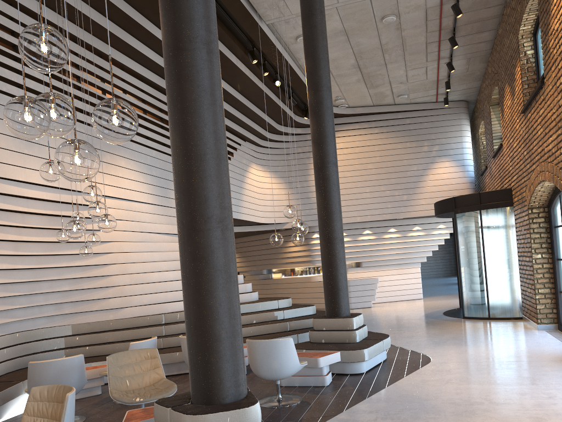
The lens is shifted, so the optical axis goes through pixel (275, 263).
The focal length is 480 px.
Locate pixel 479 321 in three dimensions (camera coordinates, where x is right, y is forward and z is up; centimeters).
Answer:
(440, 1045, -125)

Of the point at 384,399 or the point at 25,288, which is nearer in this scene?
the point at 384,399

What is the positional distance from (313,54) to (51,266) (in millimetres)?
5001

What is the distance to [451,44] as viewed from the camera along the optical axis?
10128 millimetres

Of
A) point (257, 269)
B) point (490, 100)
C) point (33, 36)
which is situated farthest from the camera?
point (257, 269)

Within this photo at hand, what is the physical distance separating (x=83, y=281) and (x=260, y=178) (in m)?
8.21

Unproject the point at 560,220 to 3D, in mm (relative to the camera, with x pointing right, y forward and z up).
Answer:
(4792, 8145, 720)

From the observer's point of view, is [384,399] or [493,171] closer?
[384,399]

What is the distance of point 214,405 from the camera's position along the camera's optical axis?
3.04 meters

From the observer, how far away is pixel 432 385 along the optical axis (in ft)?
18.7

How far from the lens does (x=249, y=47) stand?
9.99 m

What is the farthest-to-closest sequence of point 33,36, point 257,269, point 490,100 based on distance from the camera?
1. point 257,269
2. point 490,100
3. point 33,36

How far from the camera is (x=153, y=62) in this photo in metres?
8.77

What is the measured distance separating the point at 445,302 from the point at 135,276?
10.2 metres

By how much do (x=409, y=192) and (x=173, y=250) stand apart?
28.3 feet

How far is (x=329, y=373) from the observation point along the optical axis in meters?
6.20

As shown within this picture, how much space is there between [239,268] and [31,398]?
14803 millimetres

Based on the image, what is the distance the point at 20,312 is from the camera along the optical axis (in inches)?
273

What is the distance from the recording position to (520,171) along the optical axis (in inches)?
359

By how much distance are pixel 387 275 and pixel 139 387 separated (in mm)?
12748

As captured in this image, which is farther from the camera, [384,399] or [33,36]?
[384,399]

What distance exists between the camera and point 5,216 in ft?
19.9

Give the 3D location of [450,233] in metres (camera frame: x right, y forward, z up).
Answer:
(11.09, 30.59, 1.87)
